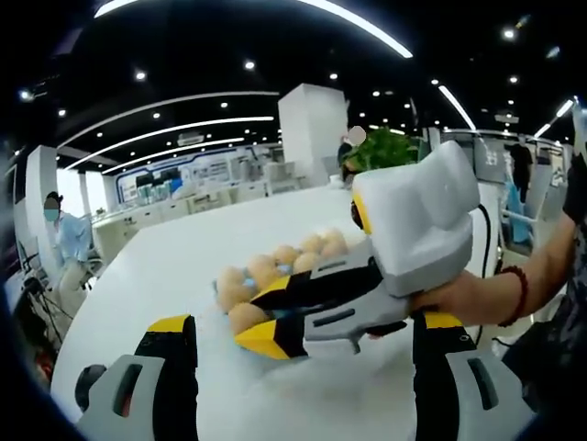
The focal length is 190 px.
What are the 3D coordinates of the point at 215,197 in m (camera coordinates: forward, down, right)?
(2.870, -0.431, -1.366)

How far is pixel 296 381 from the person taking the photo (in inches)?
5.22

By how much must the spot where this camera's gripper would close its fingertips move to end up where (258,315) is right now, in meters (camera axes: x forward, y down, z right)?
(0.033, 0.030, -0.036)

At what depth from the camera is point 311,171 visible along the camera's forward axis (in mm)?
3643

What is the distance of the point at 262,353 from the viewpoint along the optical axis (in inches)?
5.04

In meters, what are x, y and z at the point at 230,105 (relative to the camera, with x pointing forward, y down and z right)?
(4.066, -3.058, -1.798)

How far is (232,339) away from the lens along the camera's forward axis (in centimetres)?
18.7

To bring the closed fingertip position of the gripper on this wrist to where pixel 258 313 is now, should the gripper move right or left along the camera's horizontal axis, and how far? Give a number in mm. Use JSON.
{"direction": "left", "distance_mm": 36}

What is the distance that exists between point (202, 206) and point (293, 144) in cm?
228.1

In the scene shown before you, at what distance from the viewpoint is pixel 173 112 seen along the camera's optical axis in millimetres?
3406

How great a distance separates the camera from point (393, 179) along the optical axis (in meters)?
0.091

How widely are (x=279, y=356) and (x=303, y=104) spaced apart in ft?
13.167

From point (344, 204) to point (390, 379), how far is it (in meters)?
0.726

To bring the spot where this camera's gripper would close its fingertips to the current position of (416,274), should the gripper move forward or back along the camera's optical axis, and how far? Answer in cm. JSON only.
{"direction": "back", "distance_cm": 3.8}

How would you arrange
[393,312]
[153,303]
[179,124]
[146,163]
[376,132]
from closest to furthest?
[393,312], [153,303], [376,132], [179,124], [146,163]

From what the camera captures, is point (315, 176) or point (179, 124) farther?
point (179, 124)

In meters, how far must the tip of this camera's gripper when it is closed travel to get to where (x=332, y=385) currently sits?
0.092

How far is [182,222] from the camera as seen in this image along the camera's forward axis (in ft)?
2.834

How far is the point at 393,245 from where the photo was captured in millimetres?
90

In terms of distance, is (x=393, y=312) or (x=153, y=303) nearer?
(x=393, y=312)

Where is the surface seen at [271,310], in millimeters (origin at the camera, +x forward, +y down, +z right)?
(179, 85, -30)

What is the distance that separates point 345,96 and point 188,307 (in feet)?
16.611

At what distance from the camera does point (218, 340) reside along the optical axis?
0.184 meters

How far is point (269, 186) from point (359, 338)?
3.045 metres

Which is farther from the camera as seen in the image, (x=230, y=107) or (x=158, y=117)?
(x=230, y=107)

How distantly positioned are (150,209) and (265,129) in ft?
16.271

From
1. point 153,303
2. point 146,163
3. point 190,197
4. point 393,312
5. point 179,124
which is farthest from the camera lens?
point 146,163
